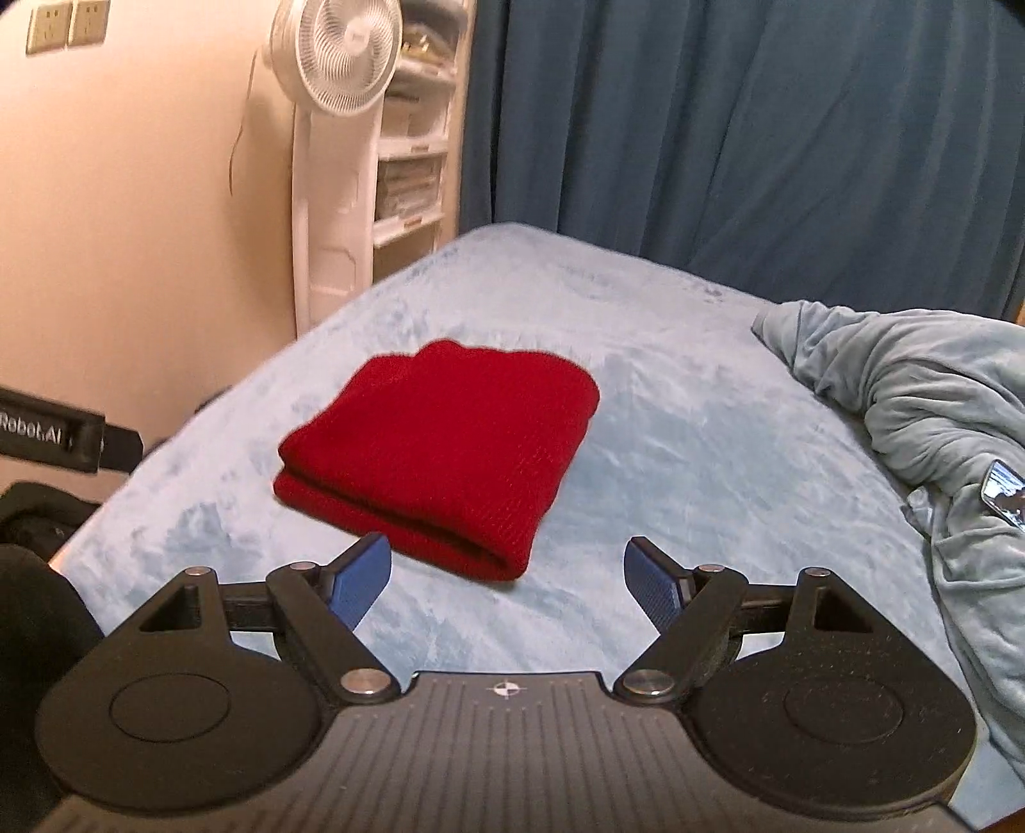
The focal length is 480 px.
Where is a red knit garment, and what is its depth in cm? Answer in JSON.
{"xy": [446, 449], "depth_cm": 44.3}
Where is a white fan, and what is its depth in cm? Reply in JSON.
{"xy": [332, 53], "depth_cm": 62.2}
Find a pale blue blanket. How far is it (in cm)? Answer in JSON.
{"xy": [706, 452], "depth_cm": 62.2}
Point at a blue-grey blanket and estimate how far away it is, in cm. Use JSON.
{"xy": [916, 406], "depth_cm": 58.1}
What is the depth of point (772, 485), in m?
0.584
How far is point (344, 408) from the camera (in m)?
0.455
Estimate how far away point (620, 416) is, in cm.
65.7
